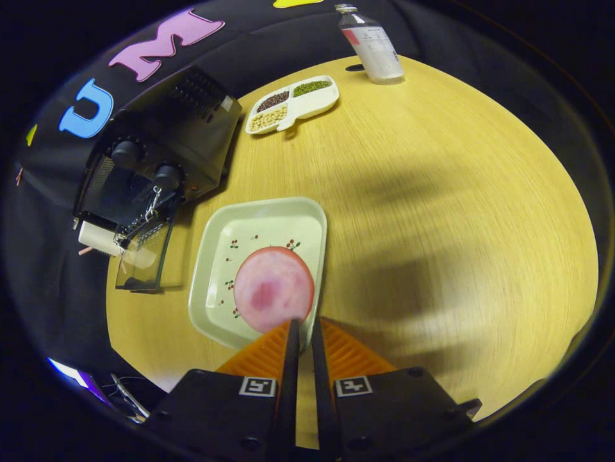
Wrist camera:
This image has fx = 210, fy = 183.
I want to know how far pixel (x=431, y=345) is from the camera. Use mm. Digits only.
100
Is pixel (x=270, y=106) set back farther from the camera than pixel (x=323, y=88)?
Yes
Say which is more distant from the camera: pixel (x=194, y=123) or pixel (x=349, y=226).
pixel (x=194, y=123)
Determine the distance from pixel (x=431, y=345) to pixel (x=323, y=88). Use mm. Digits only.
374
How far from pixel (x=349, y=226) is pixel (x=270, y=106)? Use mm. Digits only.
295
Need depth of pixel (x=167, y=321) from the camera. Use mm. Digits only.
232
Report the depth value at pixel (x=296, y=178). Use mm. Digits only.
211
